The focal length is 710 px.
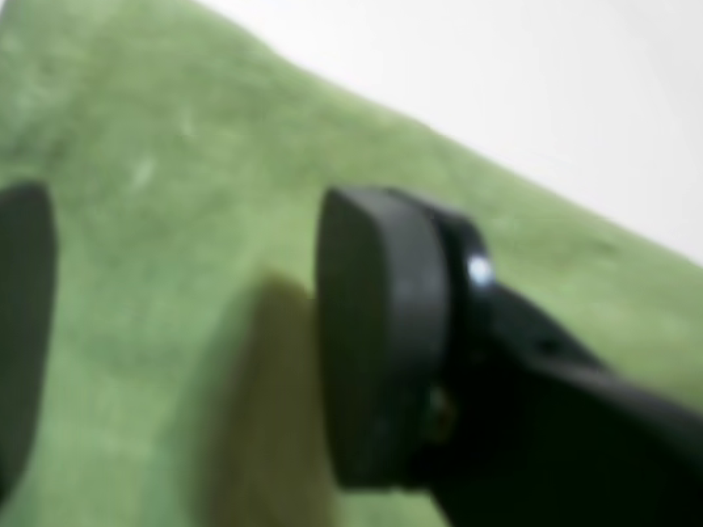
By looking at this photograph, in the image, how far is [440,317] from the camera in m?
0.088

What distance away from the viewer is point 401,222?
0.093m

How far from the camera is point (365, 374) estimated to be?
96 mm

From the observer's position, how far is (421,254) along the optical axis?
8.9 centimetres

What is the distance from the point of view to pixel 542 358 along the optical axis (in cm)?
8.6

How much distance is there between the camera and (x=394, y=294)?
0.087m

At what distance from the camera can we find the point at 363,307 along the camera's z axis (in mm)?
97
